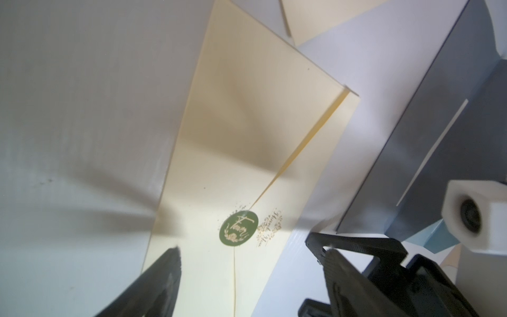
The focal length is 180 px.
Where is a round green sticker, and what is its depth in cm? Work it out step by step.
Pixel: (238, 228)
Edge pixels: (223, 243), (254, 212)
Size in the image = √((254 − 223)² + (243 − 212)²) = 44 px
Actual size ≈ 3.0 cm
Distance = focal length × actual size / size in the image = 180 × 3.0 / 44 = 12.3 cm
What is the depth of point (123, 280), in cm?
10.8
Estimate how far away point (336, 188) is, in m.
0.157
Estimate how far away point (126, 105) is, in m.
0.075
